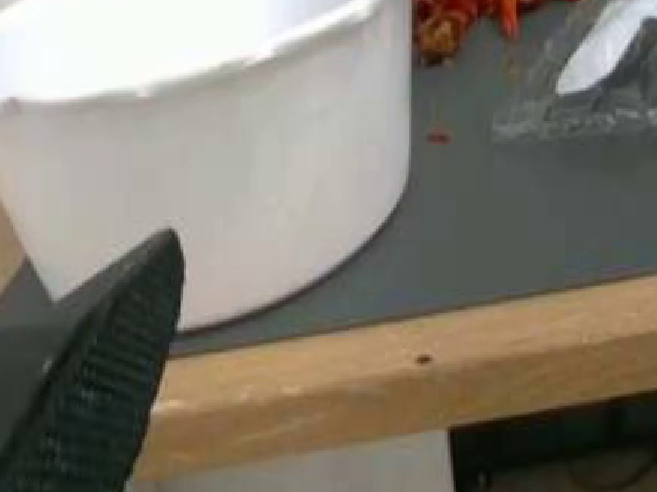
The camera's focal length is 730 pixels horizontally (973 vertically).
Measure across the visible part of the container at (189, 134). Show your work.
True size ~ 17.7 cm
Edge pixels: (2, 203), (410, 54)
Size in pixels = sqrt((410 - 2)**2 + (203 - 54)**2) = 434 px
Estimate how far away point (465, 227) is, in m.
0.344
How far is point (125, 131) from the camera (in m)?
0.261
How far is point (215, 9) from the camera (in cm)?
45.2
